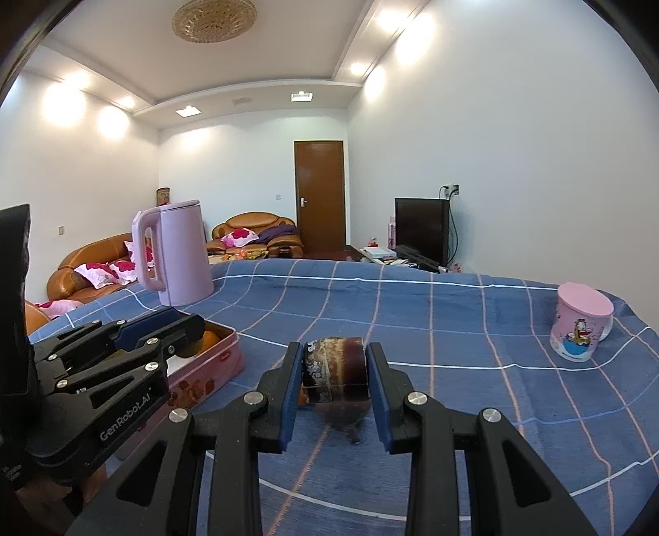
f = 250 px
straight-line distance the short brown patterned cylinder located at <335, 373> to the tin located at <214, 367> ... 7 inches.
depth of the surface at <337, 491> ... 5 inches.
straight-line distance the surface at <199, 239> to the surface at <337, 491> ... 20 inches.
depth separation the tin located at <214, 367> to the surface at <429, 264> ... 56 inches.
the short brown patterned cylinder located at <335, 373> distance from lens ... 4 inches.
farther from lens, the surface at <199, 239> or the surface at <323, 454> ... The surface at <199, 239>.
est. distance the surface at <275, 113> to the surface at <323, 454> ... 190 inches.
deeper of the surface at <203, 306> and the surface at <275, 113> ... The surface at <275, 113>.
